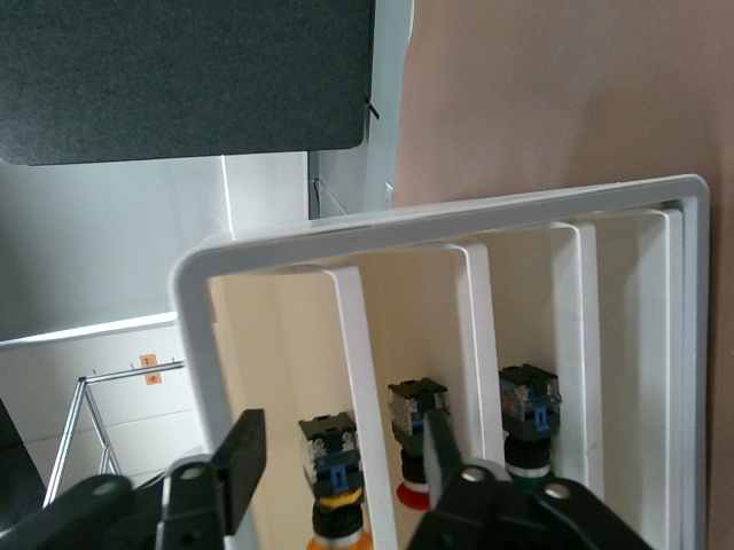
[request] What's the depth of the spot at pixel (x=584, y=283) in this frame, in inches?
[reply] 9.4
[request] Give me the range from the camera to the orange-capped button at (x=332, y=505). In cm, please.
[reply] 24.0
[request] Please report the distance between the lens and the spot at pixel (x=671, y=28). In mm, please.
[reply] 270
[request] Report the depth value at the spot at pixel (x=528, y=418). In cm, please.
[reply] 27.8
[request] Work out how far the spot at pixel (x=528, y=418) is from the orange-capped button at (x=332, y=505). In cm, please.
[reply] 13.1
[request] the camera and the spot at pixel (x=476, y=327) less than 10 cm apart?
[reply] No.
